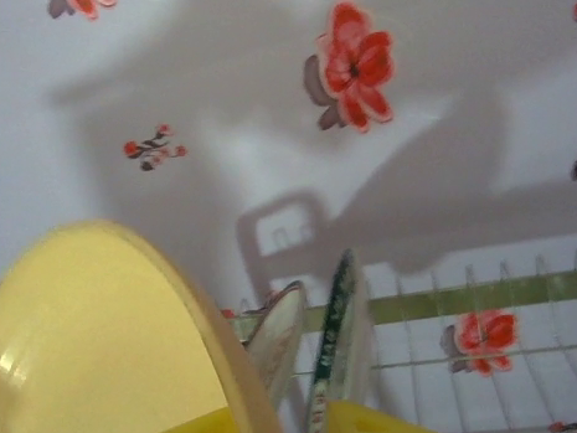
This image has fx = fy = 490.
**Checking: how far is the yellow plate at pixel (x=94, y=361) from my camera right now? [mm]**
156

**For my depth test, please say which of the spot at (x=176, y=25) and the spot at (x=205, y=248) is the farther object.**
spot at (x=205, y=248)

**distance camera the spot at (x=235, y=354)
[mm]**
80

**depth from camera for the spot at (x=241, y=418)
[mm]**
73

**Where along the depth axis is the spot at (x=9, y=308), counting from the camera? [mm]**
170

**The spot at (x=556, y=93) and the spot at (x=88, y=137): which is further from the camera?**
spot at (x=88, y=137)

